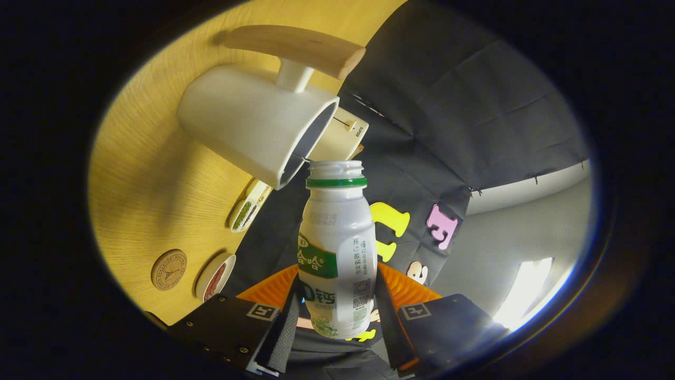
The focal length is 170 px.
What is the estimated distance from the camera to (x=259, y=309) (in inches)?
2.48

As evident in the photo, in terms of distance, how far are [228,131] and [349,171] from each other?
0.092 meters

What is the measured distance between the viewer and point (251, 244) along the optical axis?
71.8 cm

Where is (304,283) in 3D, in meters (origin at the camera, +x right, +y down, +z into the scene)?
(-0.027, 0.073, 0.110)

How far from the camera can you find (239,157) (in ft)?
0.353

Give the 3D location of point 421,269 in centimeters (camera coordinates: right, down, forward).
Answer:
(57.6, 60.2, 105.4)

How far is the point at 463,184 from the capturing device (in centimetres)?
137.1

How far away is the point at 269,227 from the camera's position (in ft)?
2.506

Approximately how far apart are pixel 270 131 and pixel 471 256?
7.533 ft

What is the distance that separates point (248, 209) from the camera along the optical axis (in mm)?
391

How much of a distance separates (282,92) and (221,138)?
58mm

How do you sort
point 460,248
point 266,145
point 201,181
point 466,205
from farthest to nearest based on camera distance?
point 460,248 > point 466,205 > point 201,181 > point 266,145

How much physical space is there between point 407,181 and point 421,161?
0.850 feet

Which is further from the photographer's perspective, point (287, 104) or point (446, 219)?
point (446, 219)

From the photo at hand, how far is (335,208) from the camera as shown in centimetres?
10.0

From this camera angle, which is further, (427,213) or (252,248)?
(427,213)

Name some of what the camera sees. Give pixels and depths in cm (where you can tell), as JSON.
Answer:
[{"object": "round wooden coaster", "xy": [169, 269]}, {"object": "wooden handle", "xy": [298, 47]}, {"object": "white cup", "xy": [253, 121], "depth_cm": 9.3}, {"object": "small white plastic bottle", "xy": [336, 248], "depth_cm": 9.6}, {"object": "wooden table", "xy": [153, 174]}]

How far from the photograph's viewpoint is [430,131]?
41.11 inches
